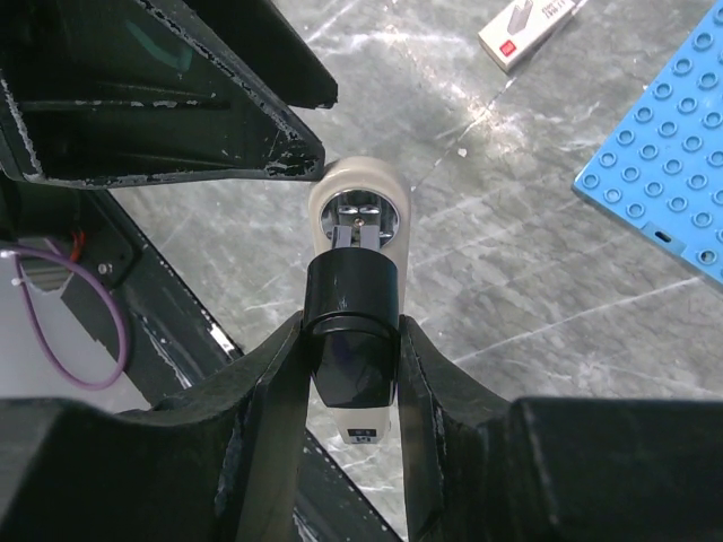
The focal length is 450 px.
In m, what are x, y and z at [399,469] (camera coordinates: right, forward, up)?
(0.003, 0.052, -0.023)

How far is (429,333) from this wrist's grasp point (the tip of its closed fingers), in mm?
203

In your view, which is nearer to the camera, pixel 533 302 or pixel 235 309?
pixel 533 302

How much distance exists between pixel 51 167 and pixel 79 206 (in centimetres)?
37.8

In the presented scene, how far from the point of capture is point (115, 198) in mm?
439

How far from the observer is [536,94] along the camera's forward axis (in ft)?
0.997

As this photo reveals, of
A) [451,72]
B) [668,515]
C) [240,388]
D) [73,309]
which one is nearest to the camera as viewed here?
[668,515]

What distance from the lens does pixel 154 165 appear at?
0.446 feet

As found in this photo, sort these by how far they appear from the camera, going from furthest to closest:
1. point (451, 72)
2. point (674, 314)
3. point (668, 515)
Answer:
point (451, 72) → point (674, 314) → point (668, 515)

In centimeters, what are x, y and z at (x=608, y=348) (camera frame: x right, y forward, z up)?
(16.3, 30.2, -5.5)

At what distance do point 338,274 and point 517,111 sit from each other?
24.4 centimetres

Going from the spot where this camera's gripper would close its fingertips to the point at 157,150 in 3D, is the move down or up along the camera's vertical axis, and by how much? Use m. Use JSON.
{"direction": "up", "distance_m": 0.055}

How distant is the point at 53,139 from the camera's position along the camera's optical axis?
0.400 feet

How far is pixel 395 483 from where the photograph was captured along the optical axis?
2.40 inches

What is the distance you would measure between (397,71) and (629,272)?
21.9cm

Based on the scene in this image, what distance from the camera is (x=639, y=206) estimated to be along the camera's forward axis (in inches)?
10.59

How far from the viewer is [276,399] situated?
79mm

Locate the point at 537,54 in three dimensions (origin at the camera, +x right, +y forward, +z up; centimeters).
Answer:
(11.4, 30.1, 14.6)

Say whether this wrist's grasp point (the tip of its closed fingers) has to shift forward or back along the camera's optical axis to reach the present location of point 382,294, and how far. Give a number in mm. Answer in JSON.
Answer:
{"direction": "back", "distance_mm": 28}

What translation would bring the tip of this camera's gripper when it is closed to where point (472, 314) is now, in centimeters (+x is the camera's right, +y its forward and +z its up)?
(8.2, 18.1, -1.6)

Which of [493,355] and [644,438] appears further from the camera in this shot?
[493,355]

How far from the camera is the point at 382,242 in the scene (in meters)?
0.154

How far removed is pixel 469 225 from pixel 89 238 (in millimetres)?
373

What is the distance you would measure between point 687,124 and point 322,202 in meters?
0.240

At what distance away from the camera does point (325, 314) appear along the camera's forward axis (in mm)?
116

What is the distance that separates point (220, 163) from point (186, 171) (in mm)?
11

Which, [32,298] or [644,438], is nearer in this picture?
[644,438]
